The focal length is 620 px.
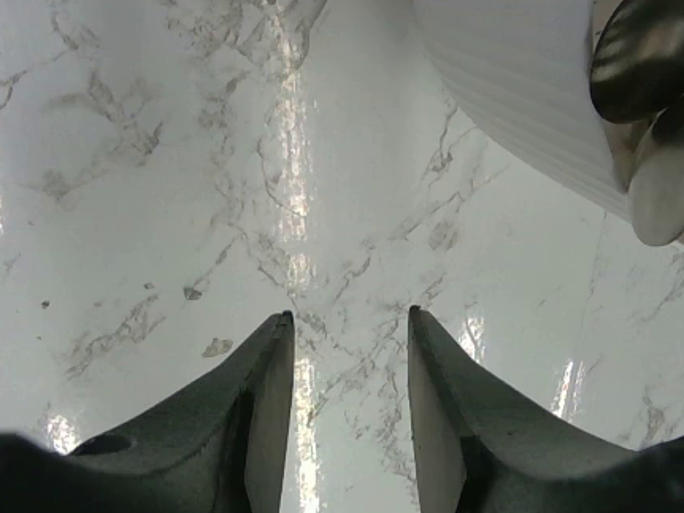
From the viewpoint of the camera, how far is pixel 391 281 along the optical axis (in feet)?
0.782

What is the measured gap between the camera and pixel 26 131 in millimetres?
169

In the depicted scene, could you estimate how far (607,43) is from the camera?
0.345 ft

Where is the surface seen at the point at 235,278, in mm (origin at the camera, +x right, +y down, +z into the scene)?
(-36, 8, 213)

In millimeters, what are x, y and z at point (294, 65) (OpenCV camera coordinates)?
(-14, -57, 187)

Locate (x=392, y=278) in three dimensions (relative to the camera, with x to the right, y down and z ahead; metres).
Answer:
(0.019, 0.008, 0.237)

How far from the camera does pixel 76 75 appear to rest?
16.7cm

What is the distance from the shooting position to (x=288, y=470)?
0.264 m

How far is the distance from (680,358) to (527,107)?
261mm

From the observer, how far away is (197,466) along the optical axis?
0.063 metres

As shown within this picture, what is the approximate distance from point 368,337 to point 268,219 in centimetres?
6.9

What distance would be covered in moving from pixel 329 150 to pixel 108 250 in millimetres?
76

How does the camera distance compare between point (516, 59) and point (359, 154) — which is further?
point (359, 154)

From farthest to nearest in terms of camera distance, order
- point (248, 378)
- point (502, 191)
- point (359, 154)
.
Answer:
point (502, 191), point (359, 154), point (248, 378)

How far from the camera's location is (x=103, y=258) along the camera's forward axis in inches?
7.61

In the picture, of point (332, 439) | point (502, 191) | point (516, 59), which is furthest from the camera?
point (332, 439)

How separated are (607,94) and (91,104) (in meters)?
0.133

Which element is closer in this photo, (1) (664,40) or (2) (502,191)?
(1) (664,40)

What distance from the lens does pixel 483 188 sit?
0.234 m

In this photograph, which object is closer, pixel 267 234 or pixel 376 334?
pixel 267 234

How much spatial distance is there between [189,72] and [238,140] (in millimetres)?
25

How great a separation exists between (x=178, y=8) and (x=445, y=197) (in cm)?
11.2

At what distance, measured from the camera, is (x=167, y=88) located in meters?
0.177
